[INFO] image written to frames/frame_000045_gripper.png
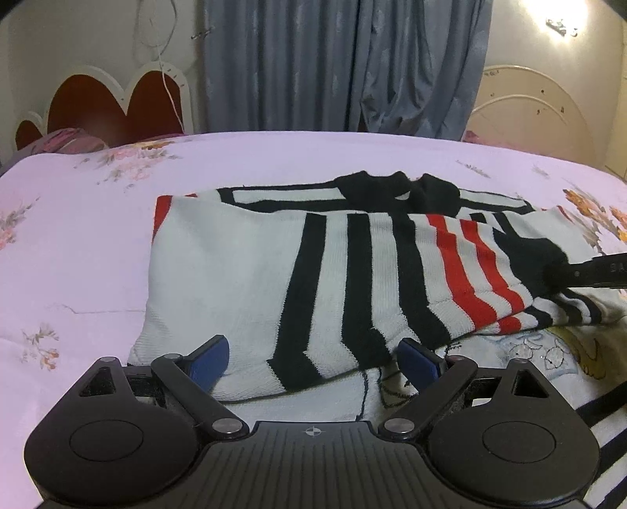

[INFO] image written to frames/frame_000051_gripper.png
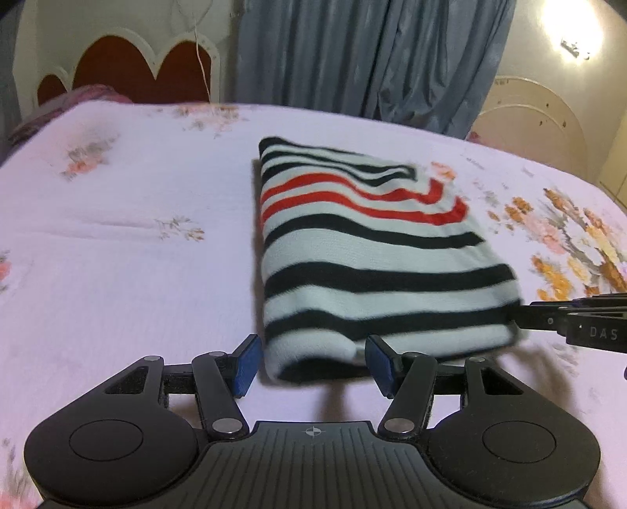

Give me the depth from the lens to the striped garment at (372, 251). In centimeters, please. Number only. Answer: 21.8
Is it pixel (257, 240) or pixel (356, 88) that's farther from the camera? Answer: pixel (356, 88)
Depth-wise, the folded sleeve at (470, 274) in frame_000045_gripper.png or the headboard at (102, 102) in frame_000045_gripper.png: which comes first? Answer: folded sleeve
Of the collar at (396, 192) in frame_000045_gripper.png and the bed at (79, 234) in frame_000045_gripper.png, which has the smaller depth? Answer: bed
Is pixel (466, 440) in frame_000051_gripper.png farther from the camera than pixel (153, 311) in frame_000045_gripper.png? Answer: No.
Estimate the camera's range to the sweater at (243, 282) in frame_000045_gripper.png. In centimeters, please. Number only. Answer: 18.1
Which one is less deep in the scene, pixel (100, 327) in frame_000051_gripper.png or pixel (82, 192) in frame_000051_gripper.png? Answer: pixel (100, 327) in frame_000051_gripper.png
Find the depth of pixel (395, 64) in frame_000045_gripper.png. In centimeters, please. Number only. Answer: 113.1
